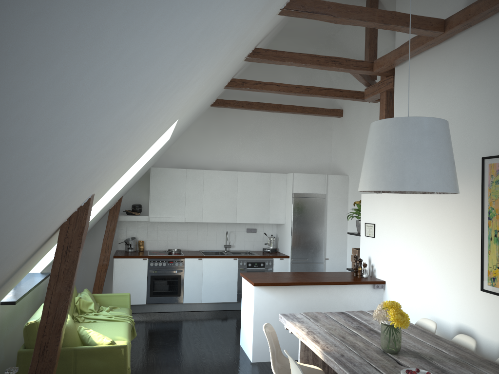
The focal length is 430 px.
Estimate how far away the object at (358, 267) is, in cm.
565.4
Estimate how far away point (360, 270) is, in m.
5.540
